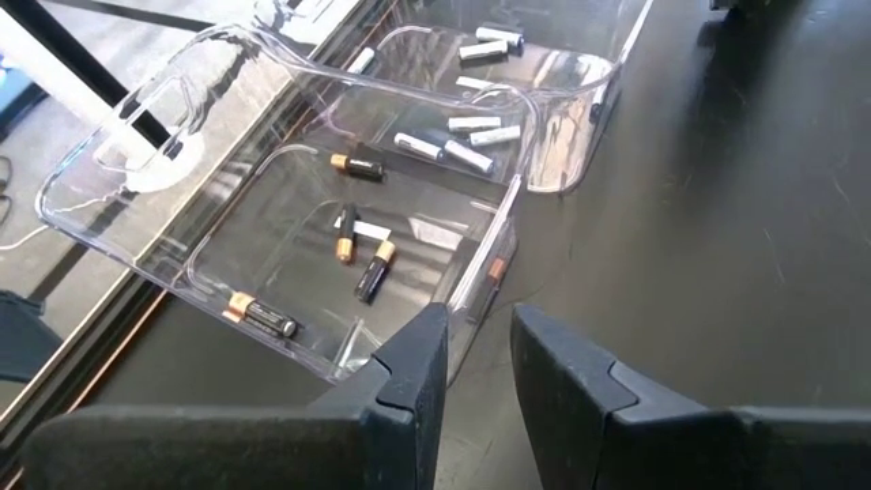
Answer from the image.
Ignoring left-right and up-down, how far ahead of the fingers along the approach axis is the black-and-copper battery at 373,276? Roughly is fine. 18 centimeters.
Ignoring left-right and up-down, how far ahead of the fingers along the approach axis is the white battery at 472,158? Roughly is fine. 24 centimeters.
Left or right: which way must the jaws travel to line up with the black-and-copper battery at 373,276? Left.
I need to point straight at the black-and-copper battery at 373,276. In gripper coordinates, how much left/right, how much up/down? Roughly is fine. Left 6 centimeters / down 7 centimeters.
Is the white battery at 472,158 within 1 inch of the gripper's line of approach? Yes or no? Yes.
